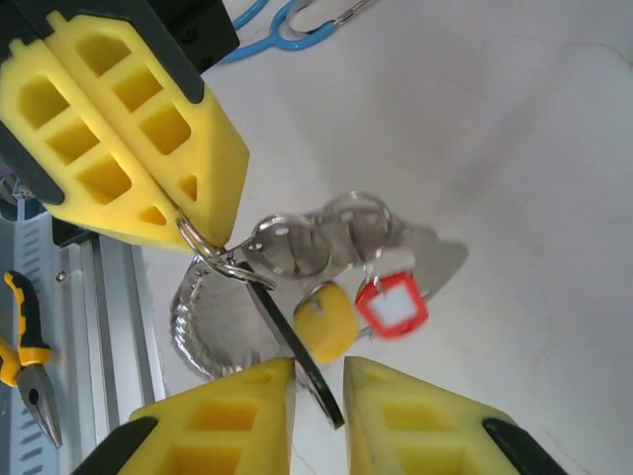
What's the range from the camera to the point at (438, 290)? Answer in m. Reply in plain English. In camera coordinates, the point at (438, 290) has a depth of 0.26 m.
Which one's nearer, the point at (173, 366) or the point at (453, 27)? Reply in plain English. Between the point at (173, 366) and the point at (453, 27), the lens is nearest to the point at (173, 366).
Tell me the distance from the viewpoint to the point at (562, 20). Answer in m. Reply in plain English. The picture puts the point at (562, 20) at a depth of 0.32 m.
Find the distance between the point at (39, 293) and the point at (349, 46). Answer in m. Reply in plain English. In the real scene, the point at (39, 293) and the point at (349, 46) are separated by 0.36 m, point to point.
